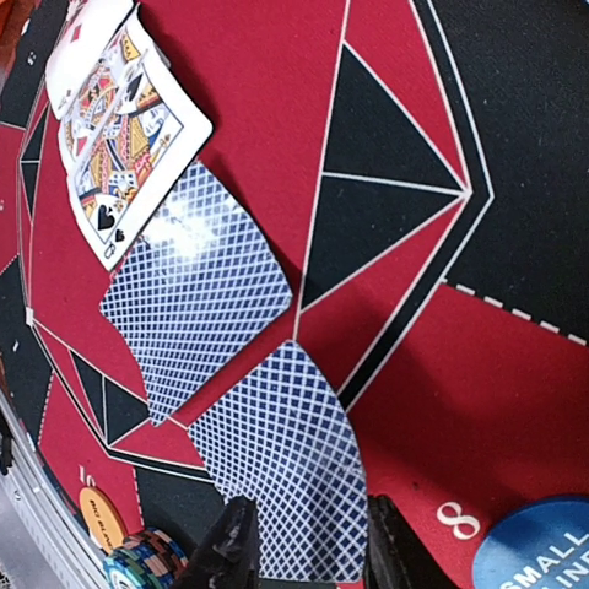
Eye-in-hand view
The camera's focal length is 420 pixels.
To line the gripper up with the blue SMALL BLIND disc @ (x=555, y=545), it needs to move 2.6 in right.
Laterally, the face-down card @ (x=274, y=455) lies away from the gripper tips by 0.4 in left.
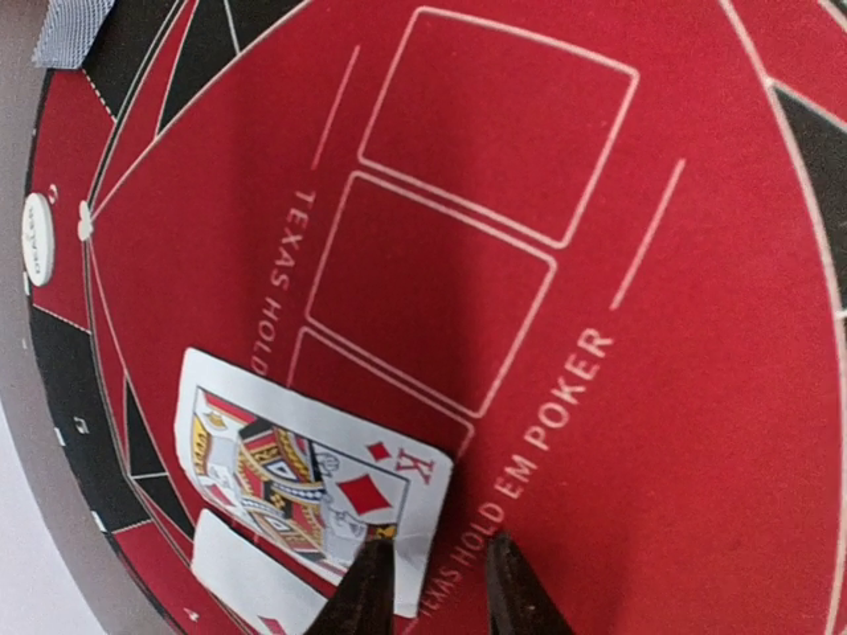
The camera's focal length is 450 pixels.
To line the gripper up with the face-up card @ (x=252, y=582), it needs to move 2.7 in left.
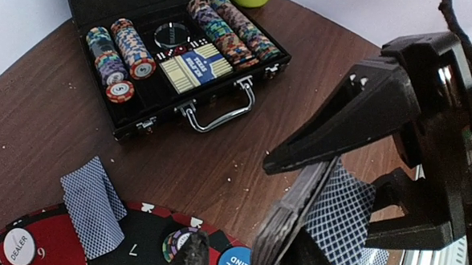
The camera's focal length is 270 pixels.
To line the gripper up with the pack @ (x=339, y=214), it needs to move 1.6 in right.
